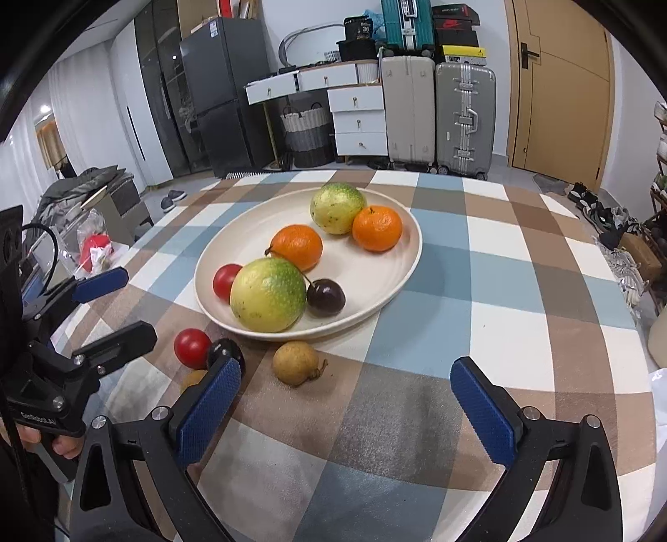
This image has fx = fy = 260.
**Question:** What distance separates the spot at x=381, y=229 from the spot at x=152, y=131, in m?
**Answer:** 3.132

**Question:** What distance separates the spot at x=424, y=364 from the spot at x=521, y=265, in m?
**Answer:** 0.139

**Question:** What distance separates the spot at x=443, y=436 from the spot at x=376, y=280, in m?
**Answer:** 0.122

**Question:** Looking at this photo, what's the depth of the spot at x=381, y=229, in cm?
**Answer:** 19.9

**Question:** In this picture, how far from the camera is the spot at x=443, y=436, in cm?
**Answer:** 11.4

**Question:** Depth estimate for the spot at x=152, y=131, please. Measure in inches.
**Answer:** 69.9

